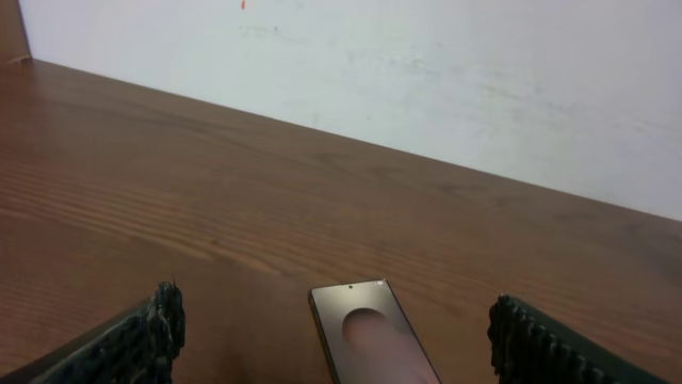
Q: Distance of the spot at pixel <250, 289> from the lens? In centimeters, please.
A: 29.7 centimetres
Q: is the spot at pixel <466, 130> closer than 30 centimetres to the camera
Reply YES or NO.
A: NO
Q: What's the straight distance from the spot at pixel <466, 130> over to the spot at pixel <195, 177>? In centimeters, please.
A: 44.0 centimetres
Q: What is the Euclidean distance between the spot at pixel <55, 212> and the spot at pixel <169, 300>? In centimeters, please.
A: 31.8 centimetres
Q: Is it more than 70 centimetres from the camera to the spot at pixel <584, 290>? Reply YES or NO.
A: NO
Q: Between the spot at pixel <169, 300> and the spot at pixel <195, 177>, what's closest to the camera?
A: The spot at pixel <169, 300>
Q: is the spot at pixel <55, 212> behind the spot at pixel <586, 175> depth-wise
Reply YES or NO.
A: NO
Q: What is the direct line distance between the spot at pixel <584, 290> and the spot at pixel <586, 175>? In centimeters, please.
A: 31.4 centimetres
